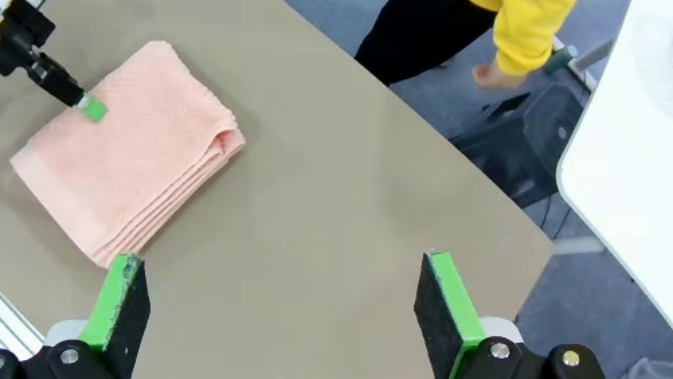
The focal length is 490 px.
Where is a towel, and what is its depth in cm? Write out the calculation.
Pixel: (112, 178)
Opposite edges: (57, 221), (204, 86)
Size in pixels = sqrt((204 - 57)^2 + (221 - 86)^2) = 200 px
Actual size: about 26.1 cm
Depth = focal length * actual size / size in pixels = 490 * 26.1 / 200 = 63.9 cm
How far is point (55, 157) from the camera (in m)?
0.594
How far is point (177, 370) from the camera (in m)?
0.591
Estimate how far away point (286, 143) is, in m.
0.679
